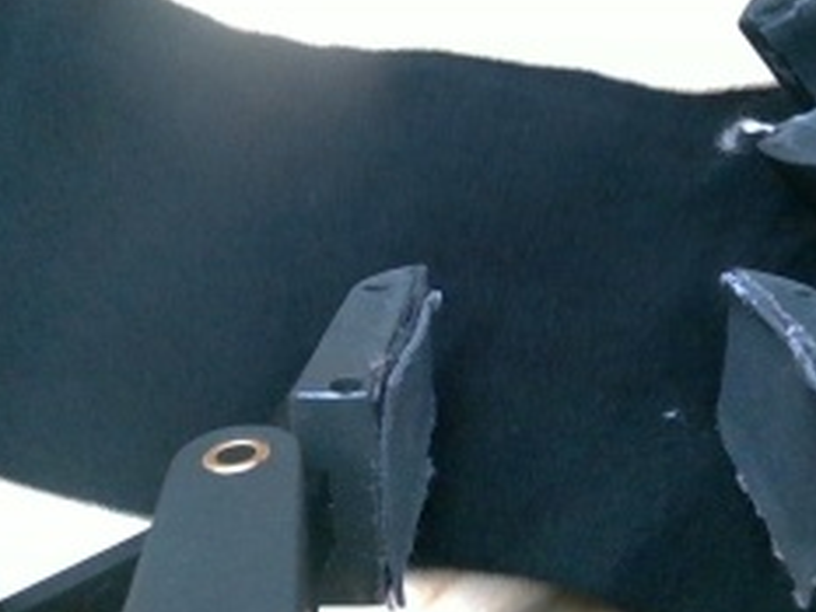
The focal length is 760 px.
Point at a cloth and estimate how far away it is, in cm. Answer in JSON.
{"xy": [92, 187], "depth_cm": 11.7}
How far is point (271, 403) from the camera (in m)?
0.10
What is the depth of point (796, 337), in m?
0.08
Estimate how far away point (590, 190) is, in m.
0.11
